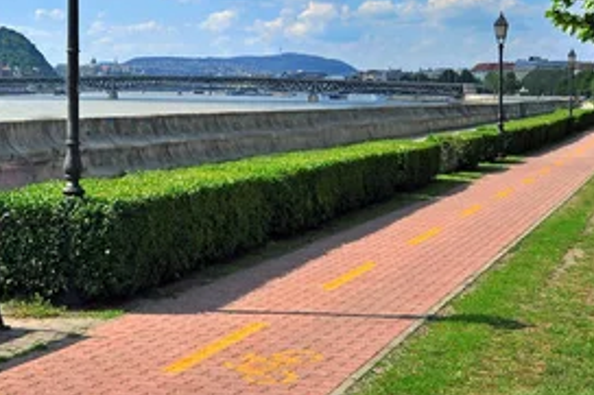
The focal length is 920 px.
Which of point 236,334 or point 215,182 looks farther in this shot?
point 215,182

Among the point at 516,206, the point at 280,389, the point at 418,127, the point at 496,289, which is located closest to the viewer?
the point at 280,389

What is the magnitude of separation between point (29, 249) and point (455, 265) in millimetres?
5670

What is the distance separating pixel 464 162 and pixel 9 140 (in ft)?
49.8

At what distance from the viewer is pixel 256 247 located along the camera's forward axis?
13042 mm

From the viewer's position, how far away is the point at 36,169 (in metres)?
17.4

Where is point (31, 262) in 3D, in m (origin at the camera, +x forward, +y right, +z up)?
(9.08, -2.66, -0.67)

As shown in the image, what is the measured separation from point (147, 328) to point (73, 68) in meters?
3.00

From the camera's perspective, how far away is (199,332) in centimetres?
825

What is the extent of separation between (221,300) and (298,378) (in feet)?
8.98

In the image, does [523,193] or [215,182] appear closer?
[215,182]

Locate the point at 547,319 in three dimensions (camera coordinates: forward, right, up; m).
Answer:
(9.20, 2.31, -1.13)

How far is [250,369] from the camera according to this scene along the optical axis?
7191 mm

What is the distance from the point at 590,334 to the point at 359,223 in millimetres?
7711

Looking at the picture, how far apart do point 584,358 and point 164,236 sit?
432 cm

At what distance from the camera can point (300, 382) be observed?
6.92 metres

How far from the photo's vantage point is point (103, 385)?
6622 mm

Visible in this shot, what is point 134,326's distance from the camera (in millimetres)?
8383

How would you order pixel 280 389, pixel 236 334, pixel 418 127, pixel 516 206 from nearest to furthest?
pixel 280 389 → pixel 236 334 → pixel 516 206 → pixel 418 127

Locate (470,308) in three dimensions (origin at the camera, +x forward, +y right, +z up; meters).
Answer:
(9.58, 1.69, -1.08)

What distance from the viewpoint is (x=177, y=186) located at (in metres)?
10.6

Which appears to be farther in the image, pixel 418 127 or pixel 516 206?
pixel 418 127

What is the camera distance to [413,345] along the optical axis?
8.07 m
